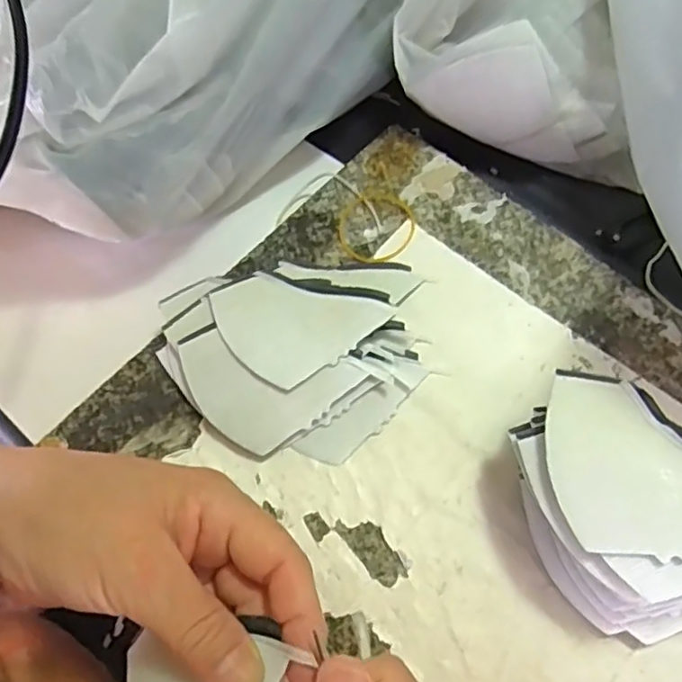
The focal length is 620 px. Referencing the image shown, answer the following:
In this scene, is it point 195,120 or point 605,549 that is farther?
point 195,120

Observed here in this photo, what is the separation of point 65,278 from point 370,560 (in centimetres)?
26.0

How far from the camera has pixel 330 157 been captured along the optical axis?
0.428 metres

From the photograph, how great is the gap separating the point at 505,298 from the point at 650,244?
0.345ft

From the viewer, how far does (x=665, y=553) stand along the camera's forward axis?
22.6 centimetres

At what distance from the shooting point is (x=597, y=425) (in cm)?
24.8

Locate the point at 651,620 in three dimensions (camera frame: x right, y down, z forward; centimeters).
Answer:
(13.2, 11.8, 26.1)

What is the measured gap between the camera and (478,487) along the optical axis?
301mm

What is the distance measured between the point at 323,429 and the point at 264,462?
0.034m

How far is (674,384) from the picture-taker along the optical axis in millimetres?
315

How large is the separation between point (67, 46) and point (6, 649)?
312mm

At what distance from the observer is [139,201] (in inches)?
12.68

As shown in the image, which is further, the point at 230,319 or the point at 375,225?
the point at 375,225

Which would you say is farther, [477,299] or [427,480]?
[477,299]

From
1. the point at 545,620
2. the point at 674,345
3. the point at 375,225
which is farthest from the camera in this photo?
the point at 375,225

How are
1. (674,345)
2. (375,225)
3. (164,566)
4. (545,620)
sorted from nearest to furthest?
(164,566), (545,620), (674,345), (375,225)

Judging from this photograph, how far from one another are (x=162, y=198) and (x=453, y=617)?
0.841 feet

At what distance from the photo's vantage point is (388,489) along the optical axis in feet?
0.993

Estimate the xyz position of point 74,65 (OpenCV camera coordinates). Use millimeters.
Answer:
(-124, -129, 288)

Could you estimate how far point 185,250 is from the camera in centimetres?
39.4

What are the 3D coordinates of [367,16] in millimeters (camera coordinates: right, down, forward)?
(16, -193, 366)

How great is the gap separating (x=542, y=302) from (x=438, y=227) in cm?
7.3

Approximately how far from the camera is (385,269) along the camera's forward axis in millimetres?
346
